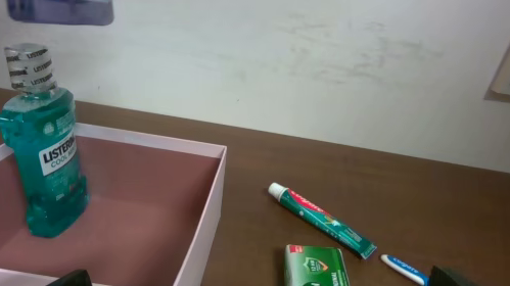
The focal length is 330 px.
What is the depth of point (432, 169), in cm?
58.6
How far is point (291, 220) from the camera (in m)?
0.403
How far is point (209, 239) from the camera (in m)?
0.306
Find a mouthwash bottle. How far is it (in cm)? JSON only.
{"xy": [36, 117], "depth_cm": 26.6}
